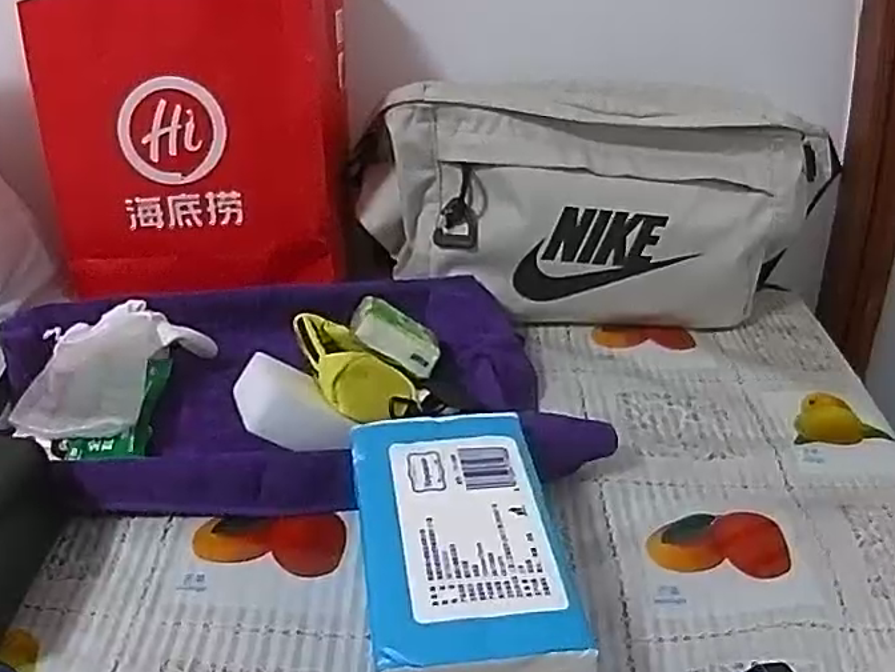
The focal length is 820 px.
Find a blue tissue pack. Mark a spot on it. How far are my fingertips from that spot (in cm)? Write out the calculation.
Where the fingertips would meet: pixel (383, 655), depth ≈ 12.9 cm
Blue tissue pack: pixel (474, 570), depth ≈ 33.9 cm
Forward = object depth - fingertip depth = 33.9 - 12.9 = 21.0 cm
Right of the fingertips ≈ 4.0 cm
Down from the fingertips ≈ 2.2 cm
Total distance = sqrt(forward^2 + right^2 + down^2) = sqrt(21.0^2 + 4.0^2 + 2.2^2) = 21.5 cm
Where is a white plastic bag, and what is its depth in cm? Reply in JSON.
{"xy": [101, 370], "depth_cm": 52.4}
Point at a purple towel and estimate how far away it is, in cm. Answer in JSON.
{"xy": [228, 476], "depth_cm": 43.9}
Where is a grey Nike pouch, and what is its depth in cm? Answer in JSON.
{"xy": [601, 203], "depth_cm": 56.7}
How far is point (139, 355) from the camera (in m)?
0.53
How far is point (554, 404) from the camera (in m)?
0.54
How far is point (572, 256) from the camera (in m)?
0.58
